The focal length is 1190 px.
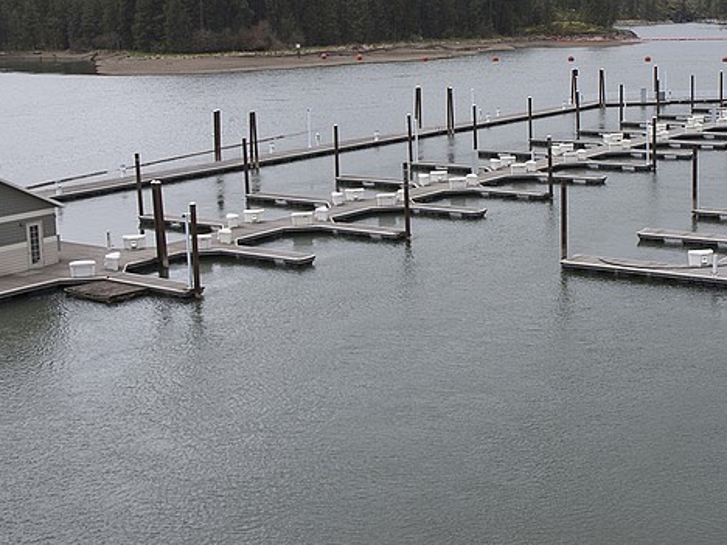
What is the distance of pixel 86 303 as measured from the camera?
118ft

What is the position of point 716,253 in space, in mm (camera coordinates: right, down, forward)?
(11133, -568, 36671)

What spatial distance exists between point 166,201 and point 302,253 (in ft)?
49.0

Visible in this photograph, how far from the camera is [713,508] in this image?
67.6 feet

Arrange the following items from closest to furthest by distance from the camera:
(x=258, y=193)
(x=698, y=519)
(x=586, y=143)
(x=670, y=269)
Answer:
(x=698, y=519)
(x=670, y=269)
(x=258, y=193)
(x=586, y=143)

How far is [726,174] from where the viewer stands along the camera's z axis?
57673mm

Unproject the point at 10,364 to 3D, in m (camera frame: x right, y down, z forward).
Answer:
(-8.62, 2.20, 30.88)

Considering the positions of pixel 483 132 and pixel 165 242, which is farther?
pixel 483 132

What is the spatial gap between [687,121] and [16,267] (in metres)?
49.5

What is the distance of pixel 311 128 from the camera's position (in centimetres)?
7943

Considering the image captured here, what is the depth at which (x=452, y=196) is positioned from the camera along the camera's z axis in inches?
2039

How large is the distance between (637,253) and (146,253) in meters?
16.2

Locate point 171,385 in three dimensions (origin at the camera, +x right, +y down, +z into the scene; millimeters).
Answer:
(-4406, 2606, 28828)

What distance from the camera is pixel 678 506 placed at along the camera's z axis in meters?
20.8

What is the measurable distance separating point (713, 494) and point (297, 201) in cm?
3257

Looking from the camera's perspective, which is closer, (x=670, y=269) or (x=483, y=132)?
(x=670, y=269)

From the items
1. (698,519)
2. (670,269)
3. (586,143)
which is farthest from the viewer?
(586,143)

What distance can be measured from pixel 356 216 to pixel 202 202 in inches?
353

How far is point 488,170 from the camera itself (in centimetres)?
5586

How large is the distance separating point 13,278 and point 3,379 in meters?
7.87

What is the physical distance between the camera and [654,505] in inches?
827

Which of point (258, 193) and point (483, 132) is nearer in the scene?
point (258, 193)

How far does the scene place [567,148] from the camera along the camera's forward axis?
6340 centimetres
